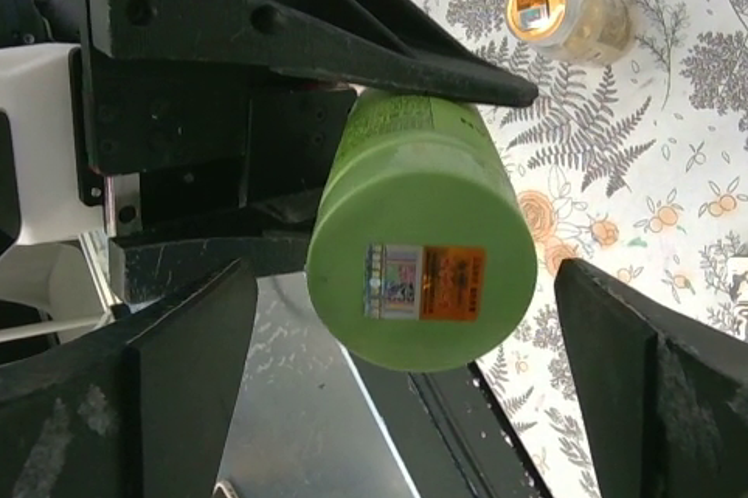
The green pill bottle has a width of 1.8 inches.
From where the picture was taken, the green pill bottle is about 5.0 inches away.
